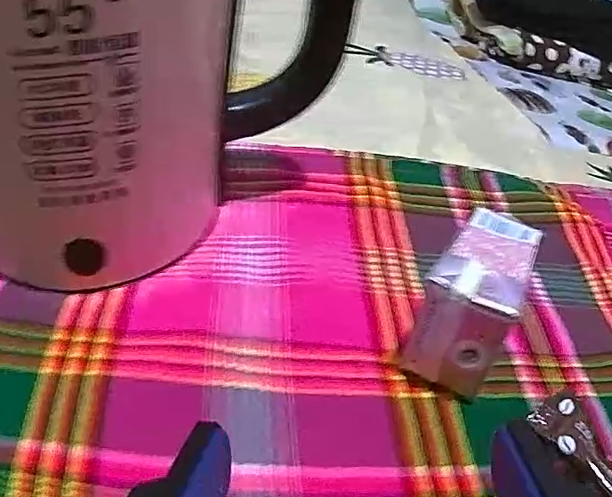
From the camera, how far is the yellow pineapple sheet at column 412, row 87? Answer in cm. Somewhere near 71.0 cm.
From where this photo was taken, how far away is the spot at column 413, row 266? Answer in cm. Roughly 28.3 cm from the viewpoint.
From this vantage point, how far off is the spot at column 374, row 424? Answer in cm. It's about 20.3 cm away.
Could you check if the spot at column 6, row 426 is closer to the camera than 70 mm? No.
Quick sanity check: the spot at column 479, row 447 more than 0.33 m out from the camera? No.
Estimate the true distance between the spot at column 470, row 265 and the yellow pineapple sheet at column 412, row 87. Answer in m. Roughly 0.558 m in a straight line.
